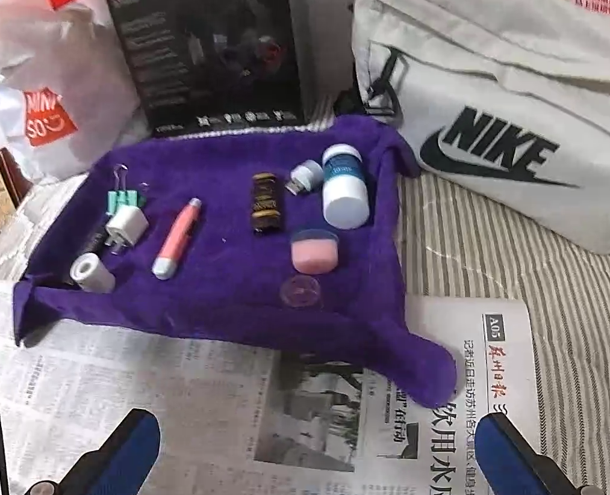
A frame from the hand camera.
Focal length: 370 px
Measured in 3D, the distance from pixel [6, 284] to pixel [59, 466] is 246 mm.
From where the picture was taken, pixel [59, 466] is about 189 mm away.
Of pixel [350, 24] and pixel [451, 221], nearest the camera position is pixel [451, 221].
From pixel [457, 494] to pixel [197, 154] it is 380 mm.
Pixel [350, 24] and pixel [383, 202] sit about 287 mm from each other.
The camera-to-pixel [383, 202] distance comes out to 275 mm.
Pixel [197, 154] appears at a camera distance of 379 mm.
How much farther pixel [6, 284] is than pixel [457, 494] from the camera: 168 mm.
